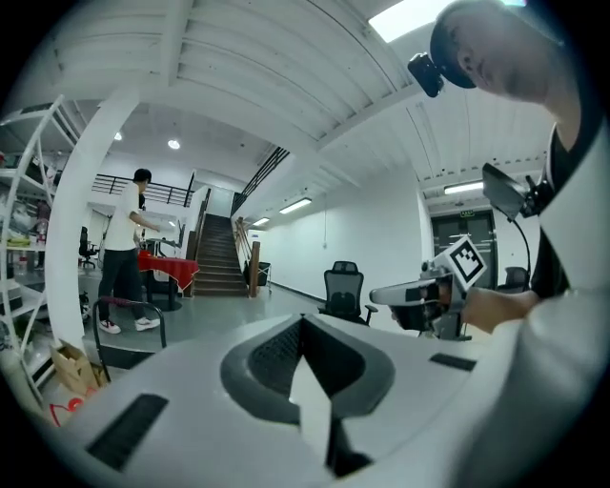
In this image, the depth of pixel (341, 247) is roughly 2.79 m.
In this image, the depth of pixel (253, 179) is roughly 4.67 m.
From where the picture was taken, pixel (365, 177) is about 2.47 m away.
